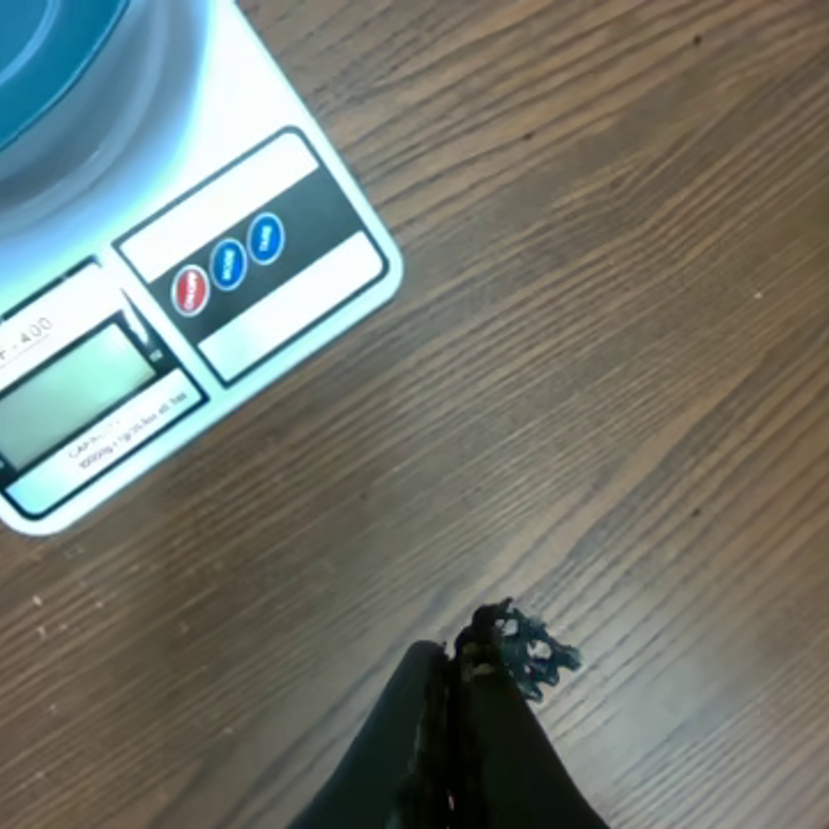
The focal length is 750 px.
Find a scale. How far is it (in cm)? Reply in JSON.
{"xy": [70, 302], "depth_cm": 22.4}
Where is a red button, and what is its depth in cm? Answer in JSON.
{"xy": [192, 284], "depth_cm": 23.3}
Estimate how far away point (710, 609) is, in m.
0.304
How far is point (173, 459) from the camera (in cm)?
25.5
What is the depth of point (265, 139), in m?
0.231
